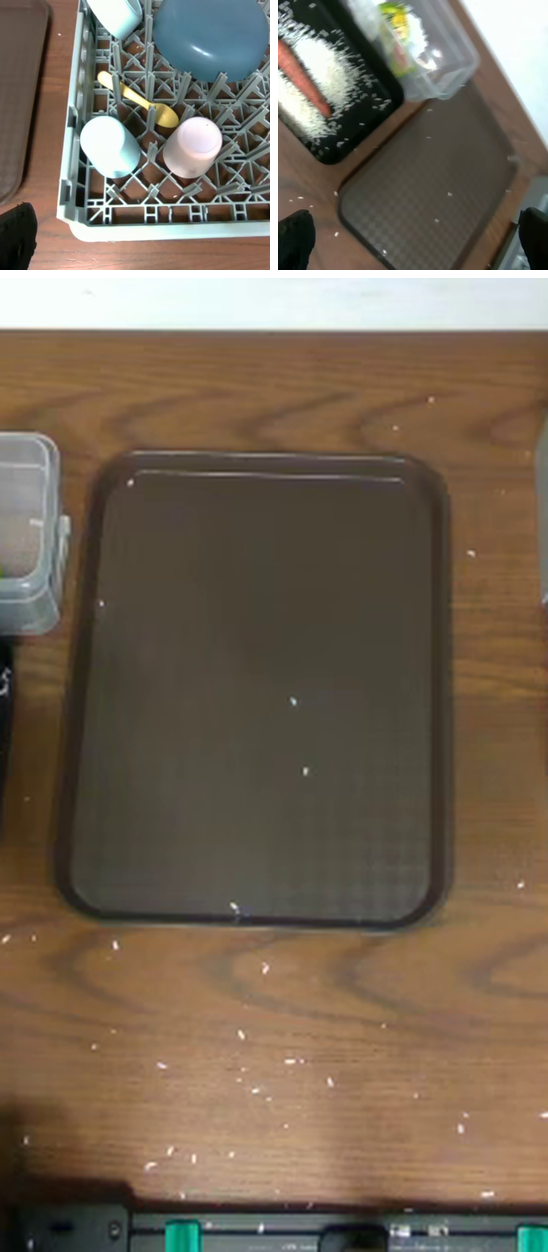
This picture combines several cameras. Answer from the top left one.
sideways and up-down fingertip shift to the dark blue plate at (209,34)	Right by 86 mm, up by 55 mm
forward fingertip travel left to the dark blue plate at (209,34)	321 mm
